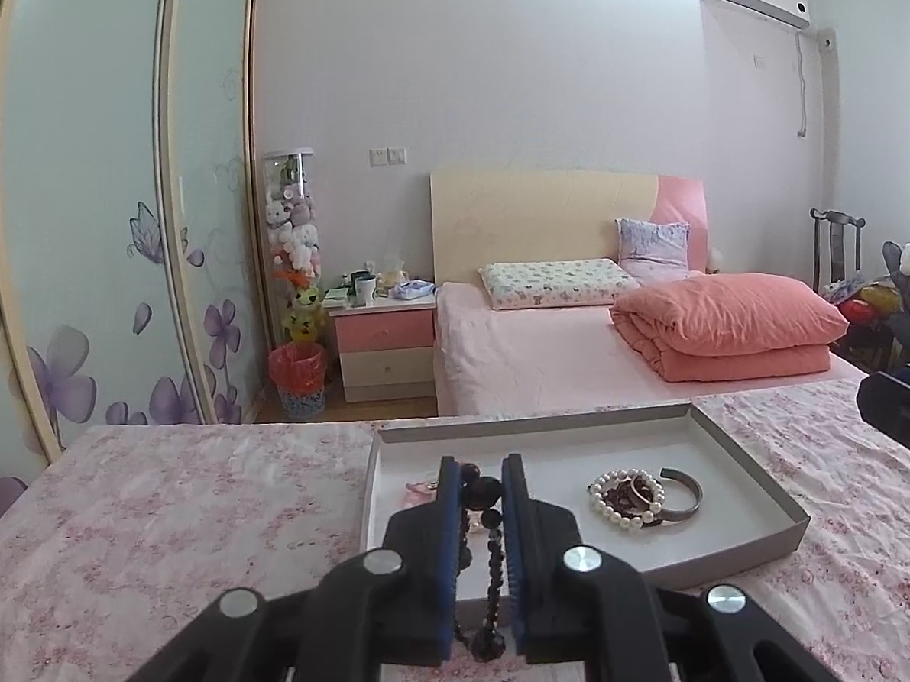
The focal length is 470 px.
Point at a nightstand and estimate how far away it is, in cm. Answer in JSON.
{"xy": [383, 342], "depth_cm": 200.8}
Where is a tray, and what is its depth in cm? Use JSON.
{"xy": [748, 521], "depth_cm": 32.2}
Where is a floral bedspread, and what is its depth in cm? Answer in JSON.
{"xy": [149, 521], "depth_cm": 32.0}
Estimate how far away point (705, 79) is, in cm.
208.0
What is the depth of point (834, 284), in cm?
197.5
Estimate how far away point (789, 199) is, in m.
2.397
